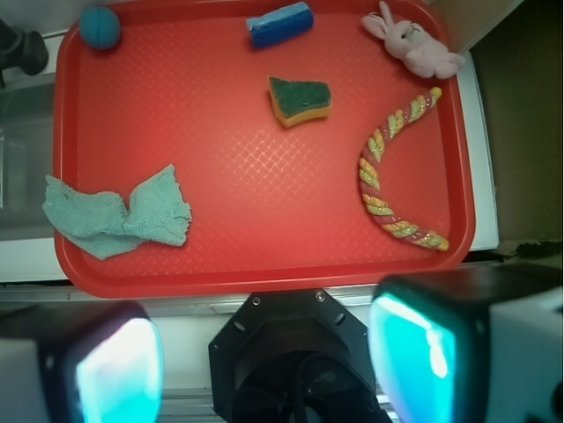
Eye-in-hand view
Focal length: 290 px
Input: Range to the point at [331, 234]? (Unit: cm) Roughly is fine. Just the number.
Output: 30
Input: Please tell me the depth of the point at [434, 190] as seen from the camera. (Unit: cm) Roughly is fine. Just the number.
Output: 31
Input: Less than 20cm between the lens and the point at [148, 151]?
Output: no
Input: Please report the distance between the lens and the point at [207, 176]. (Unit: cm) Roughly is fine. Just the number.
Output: 31
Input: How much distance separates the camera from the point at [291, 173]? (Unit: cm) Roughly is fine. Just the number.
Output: 31
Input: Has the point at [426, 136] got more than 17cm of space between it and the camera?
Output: yes
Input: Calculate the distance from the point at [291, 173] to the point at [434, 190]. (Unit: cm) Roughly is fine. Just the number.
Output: 16
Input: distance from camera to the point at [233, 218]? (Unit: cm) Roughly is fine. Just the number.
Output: 30
